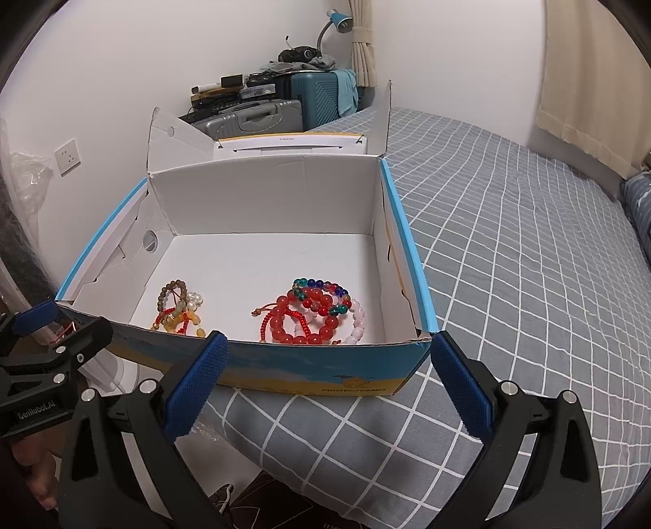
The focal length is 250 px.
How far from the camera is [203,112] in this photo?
654 mm

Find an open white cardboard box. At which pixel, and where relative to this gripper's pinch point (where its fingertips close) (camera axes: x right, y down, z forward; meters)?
(265, 195), offset (-0.091, -0.129, 0.187)

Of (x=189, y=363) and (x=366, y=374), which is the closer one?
(x=189, y=363)

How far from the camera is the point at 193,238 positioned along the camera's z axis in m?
0.358

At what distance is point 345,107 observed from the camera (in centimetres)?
103.3

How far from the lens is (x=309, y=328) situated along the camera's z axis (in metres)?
0.248

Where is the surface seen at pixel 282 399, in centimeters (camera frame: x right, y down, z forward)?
(-4.5, 12.2, 20.1)

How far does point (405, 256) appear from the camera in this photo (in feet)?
0.556

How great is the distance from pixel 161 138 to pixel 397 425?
0.493 meters

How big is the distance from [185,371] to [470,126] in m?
1.294

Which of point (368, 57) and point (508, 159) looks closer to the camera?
point (508, 159)

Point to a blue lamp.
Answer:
[338, 20]

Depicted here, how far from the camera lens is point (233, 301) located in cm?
27.7

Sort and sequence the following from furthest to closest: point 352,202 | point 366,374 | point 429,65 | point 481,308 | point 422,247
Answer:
point 429,65, point 422,247, point 352,202, point 481,308, point 366,374

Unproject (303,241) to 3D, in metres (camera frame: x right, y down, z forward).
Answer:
(-0.040, -0.033, 0.348)

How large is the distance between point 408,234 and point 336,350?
0.330 ft

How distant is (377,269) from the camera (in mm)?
311

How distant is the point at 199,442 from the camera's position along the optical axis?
57.9cm

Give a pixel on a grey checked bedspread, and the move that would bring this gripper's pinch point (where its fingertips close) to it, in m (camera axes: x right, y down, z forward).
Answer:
(529, 244), offset (0.384, -0.077, 0.251)

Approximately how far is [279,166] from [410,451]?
332 mm
